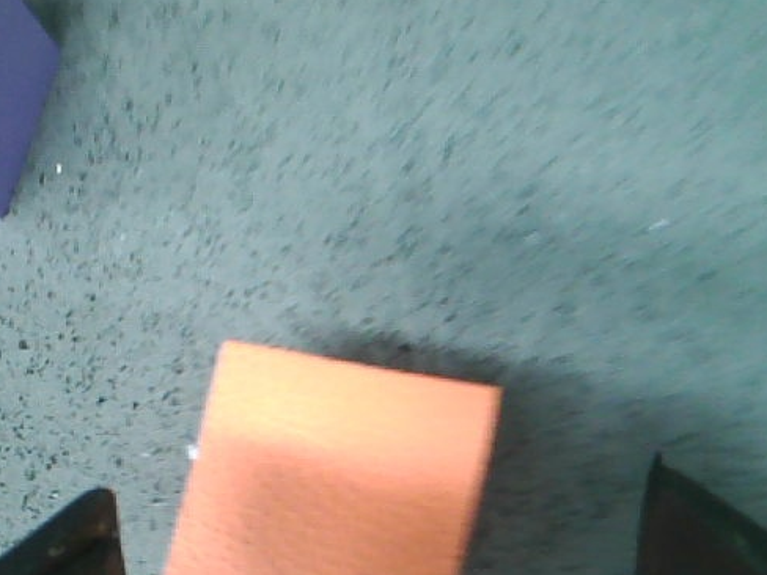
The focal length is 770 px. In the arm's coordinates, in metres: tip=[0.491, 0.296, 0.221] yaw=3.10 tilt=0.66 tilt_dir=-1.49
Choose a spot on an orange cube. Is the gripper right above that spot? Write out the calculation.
Orange cube: at (332, 500)
Spot straight below the gripper: (405, 543)
Offset right in the image ≈ -0.014 m
Offset up in the image ≈ 0.008 m
Image right, in the arm's axes = (cos(yaw), sin(yaw)) = (cos(3.10), sin(3.10)) = (-0.999, 0.042)
Image up, in the arm's axes = (-sin(yaw), cos(yaw)) = (-0.042, -0.999)
Move = offset right * image right + offset up * image up = -0.014 * (-0.999, 0.042) + 0.008 * (-0.042, -0.999) = (0.014, -0.009) m
Target = tip + move = (0.491, 0.296) + (0.014, -0.009) = (0.505, 0.287) m
Length of the move = sqrt(0.014^2 + (-0.009)^2) = 0.017 m
Lined up (within 0.02 m)? 0.017 < 0.02, so yes
